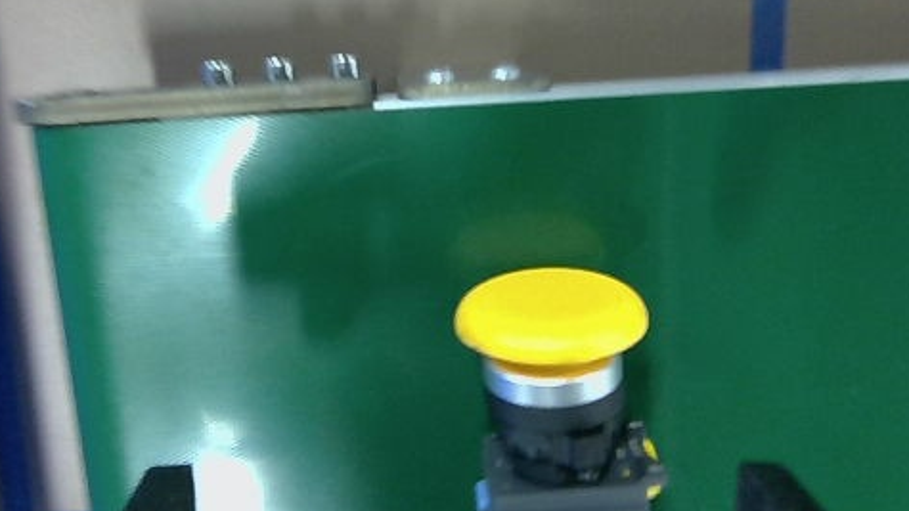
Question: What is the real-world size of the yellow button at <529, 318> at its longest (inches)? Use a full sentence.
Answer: Along its longest axis, the yellow button at <529, 318> measures 1.7 in.

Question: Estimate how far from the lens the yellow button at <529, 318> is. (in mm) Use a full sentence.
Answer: Measured from the camera, the yellow button at <529, 318> is 191 mm away.

